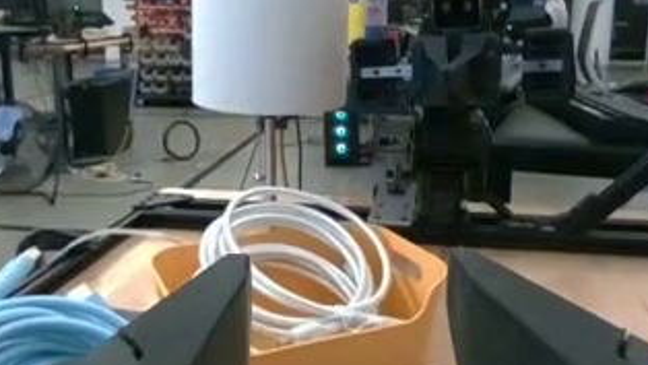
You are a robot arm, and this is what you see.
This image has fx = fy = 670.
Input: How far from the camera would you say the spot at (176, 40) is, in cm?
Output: 439.6 centimeters
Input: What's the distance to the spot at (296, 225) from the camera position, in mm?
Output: 520 millimeters
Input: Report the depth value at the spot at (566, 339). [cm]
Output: 7.5 centimeters
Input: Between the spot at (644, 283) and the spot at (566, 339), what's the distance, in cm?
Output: 60.3 centimeters
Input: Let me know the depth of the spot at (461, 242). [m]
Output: 0.705 meters
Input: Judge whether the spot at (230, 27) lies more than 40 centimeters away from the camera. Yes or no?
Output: yes
